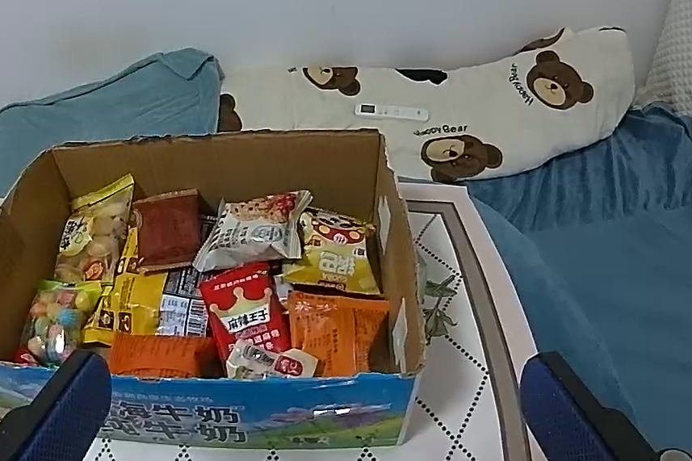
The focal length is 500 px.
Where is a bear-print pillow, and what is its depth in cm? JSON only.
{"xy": [485, 120], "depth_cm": 103.6}
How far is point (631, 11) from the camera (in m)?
1.07
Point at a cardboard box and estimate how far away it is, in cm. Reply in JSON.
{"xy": [346, 175], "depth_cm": 46.1}
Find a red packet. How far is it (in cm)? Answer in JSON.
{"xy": [243, 306], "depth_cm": 38.5}
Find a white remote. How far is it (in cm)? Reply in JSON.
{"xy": [364, 109], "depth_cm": 114.0}
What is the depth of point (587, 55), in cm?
101.2
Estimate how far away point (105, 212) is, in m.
0.46
